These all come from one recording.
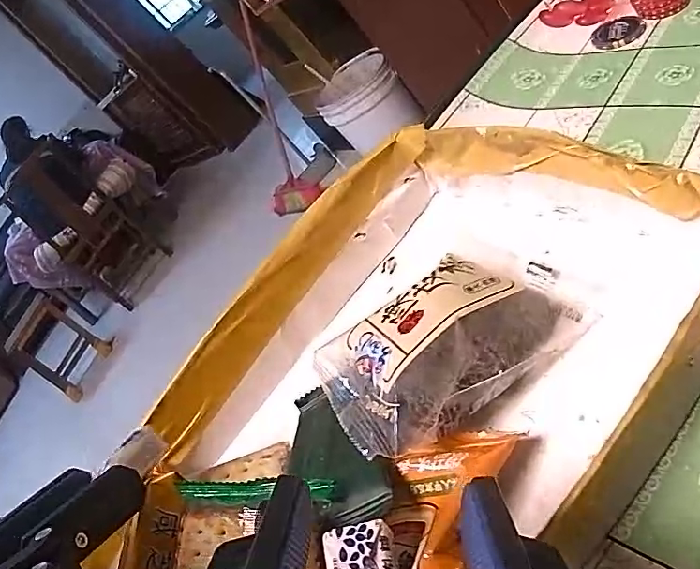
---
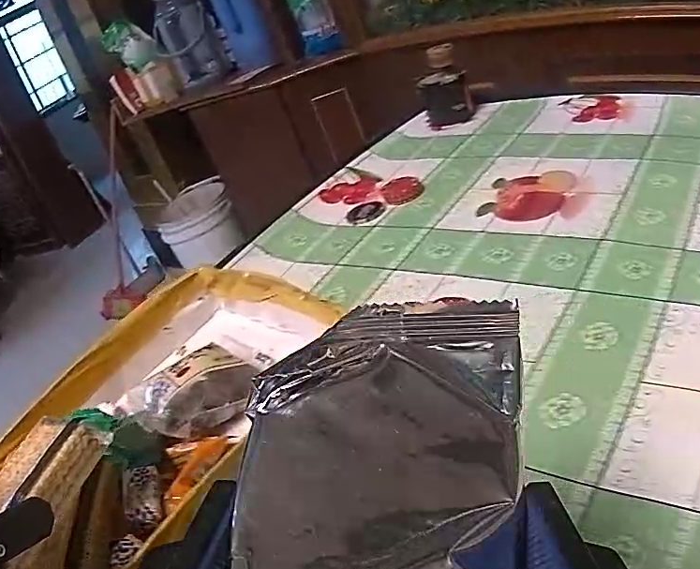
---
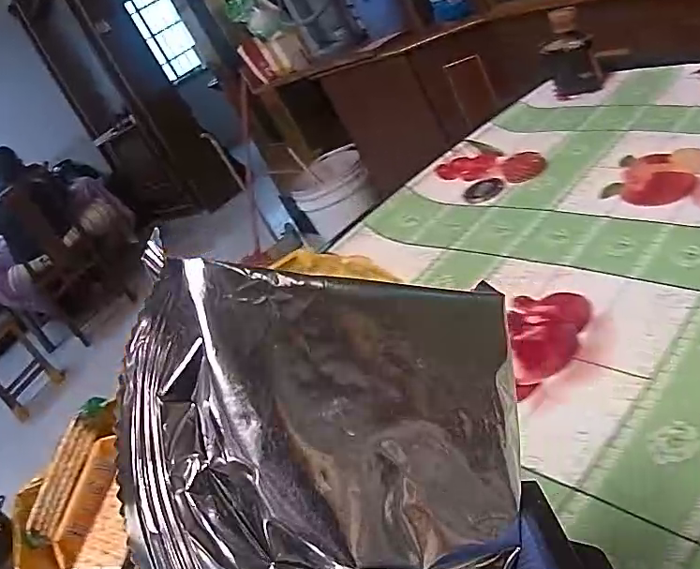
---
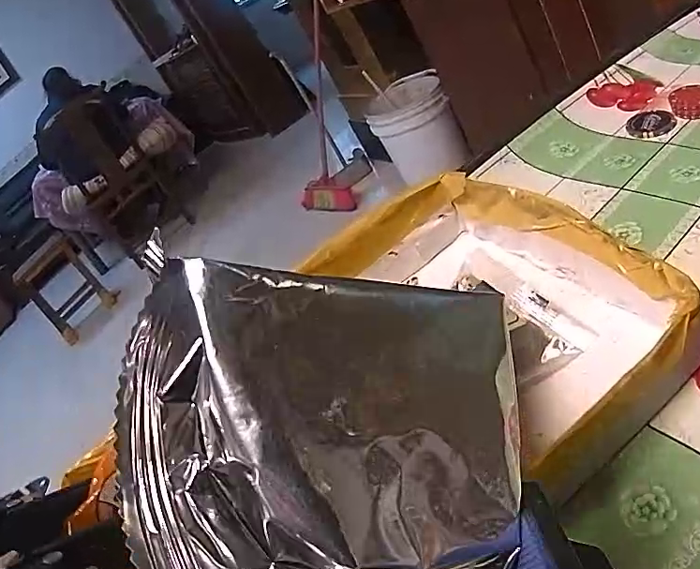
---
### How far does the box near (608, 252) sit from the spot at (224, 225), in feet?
Just about 9.2 feet.

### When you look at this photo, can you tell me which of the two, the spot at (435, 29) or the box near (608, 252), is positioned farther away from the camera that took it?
Looks like the spot at (435, 29).

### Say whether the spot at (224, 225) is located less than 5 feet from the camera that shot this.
No.

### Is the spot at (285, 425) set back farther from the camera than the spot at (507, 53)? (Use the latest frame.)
No.

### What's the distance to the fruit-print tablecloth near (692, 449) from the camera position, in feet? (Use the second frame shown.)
About 0.7 feet from the camera.

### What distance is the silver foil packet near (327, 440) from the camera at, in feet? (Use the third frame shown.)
Estimated at 0.3 feet.

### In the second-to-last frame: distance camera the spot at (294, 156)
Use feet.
Roughly 7.3 feet from the viewpoint.

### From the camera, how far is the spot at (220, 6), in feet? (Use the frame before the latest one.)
6.6 feet or so.

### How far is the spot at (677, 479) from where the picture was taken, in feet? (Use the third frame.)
It's roughly 0.6 feet from the lens.

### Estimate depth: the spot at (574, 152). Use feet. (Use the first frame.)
Estimated at 0.7 feet.

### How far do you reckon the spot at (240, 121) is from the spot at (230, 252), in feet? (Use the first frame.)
5.0 feet

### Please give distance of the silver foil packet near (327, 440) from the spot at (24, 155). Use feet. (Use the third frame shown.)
About 17.8 feet, straight-line.

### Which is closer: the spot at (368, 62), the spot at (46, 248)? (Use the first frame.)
It looks like the spot at (368, 62) is nearer.

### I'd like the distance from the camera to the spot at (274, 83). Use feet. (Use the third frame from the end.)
About 5.0 feet from the camera.

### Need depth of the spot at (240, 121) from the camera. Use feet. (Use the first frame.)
Around 12.3 feet.

